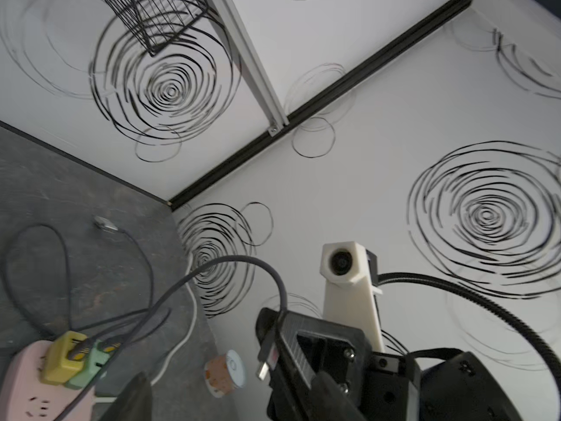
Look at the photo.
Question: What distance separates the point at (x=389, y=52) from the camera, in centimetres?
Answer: Estimated at 83.8 cm.

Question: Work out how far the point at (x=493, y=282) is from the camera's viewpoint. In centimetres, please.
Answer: Close to 67.0 cm.

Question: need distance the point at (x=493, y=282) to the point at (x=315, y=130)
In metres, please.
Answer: ~0.518 m

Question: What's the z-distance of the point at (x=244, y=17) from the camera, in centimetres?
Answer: Its depth is about 55.8 cm.

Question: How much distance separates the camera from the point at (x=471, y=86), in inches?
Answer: 30.9 in from the camera.

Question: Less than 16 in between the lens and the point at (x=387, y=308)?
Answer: Nope

